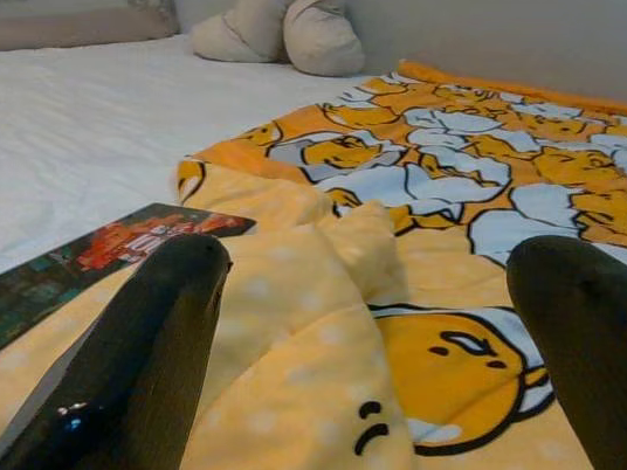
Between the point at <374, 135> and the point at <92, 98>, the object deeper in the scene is the point at <92, 98>.
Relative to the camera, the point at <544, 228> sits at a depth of 19.4 inches.
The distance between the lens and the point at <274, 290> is 9.6 inches.
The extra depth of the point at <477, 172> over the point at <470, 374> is 12.9 inches.
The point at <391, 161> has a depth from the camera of 24.9 inches.
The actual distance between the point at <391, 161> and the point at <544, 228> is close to 8.5 inches.
